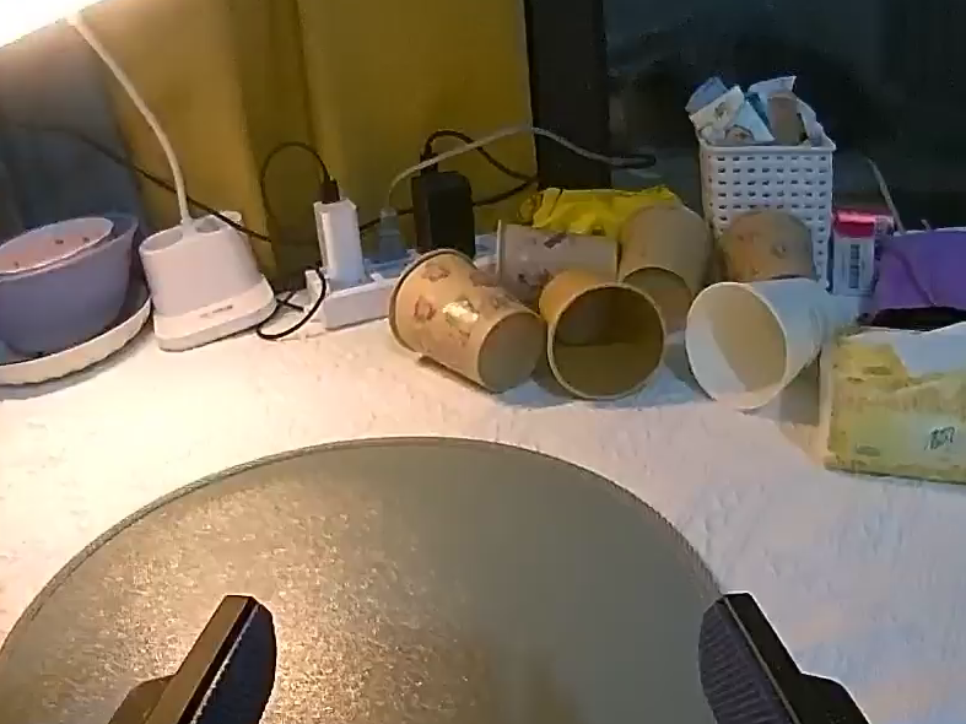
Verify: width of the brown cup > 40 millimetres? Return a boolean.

True

